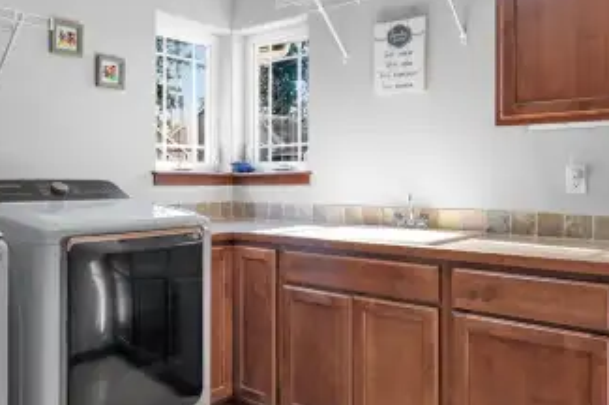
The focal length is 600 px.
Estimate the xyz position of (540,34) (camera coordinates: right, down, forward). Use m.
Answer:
(0.86, -0.62, 2.25)

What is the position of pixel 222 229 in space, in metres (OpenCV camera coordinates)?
(-0.41, 0.13, 2.95)

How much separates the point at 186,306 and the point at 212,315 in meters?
0.50

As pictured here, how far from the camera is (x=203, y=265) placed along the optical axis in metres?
2.38

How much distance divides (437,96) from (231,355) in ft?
5.17

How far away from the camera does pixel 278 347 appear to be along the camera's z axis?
2.73m

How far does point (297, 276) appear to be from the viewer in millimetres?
2641

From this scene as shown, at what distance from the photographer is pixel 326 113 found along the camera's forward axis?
3.28 metres

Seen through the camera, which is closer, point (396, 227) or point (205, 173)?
point (396, 227)

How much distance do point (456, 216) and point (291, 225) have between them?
86 cm

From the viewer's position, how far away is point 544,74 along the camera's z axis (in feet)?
7.39

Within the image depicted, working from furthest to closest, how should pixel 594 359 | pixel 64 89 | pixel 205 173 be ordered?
pixel 205 173 → pixel 64 89 → pixel 594 359

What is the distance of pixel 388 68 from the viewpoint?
301 centimetres

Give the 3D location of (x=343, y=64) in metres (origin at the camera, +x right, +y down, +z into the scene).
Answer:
(0.20, -0.74, 3.20)

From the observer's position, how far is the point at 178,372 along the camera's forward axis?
7.38 feet

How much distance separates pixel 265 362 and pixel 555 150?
1.56 meters

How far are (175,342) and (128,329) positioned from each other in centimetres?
24

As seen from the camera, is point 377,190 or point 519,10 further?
point 377,190

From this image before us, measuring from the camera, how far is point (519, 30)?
230 centimetres

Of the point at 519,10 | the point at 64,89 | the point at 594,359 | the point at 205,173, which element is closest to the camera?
the point at 594,359

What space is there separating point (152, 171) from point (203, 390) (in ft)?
4.20

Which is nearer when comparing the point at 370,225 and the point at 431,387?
the point at 431,387

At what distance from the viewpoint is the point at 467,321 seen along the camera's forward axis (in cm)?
216
